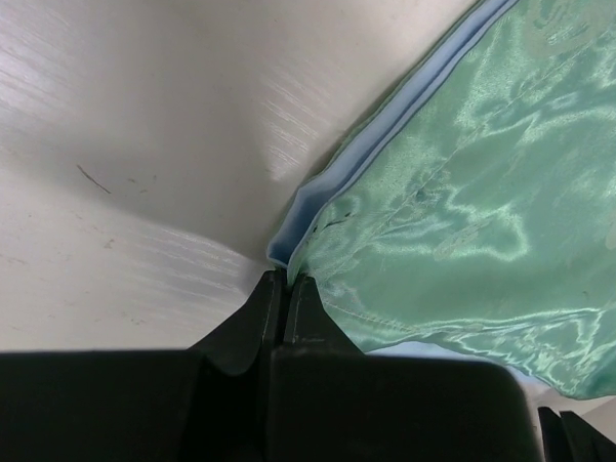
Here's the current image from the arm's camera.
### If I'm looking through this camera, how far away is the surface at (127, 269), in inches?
5.3

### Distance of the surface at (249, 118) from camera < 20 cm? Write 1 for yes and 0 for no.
1

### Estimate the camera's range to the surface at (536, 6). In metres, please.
0.118

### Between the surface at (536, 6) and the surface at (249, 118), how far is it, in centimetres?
9.0

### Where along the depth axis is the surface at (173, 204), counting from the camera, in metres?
0.123

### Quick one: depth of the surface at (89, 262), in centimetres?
12.7

